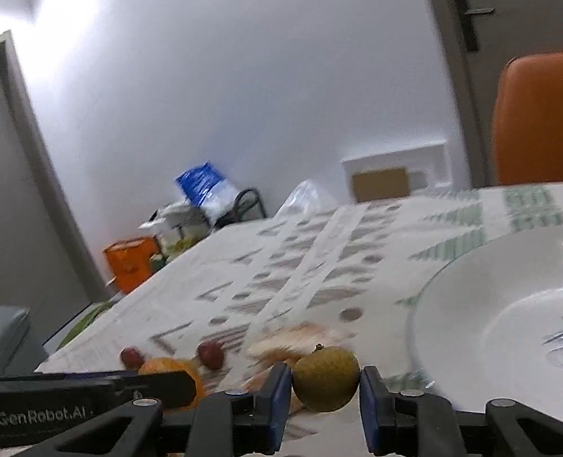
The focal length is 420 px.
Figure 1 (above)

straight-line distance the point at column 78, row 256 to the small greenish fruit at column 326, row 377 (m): 2.94
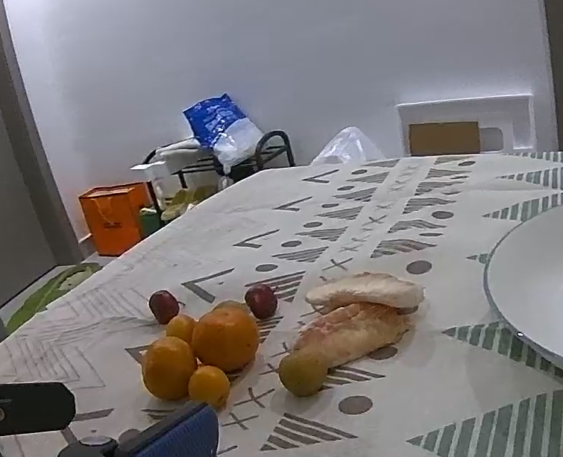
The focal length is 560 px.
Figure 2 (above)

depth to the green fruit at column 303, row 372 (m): 0.30
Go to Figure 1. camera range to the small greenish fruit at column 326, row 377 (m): 0.12
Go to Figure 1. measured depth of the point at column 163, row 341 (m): 0.38
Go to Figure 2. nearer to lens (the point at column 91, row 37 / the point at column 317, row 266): point at column 317, row 266
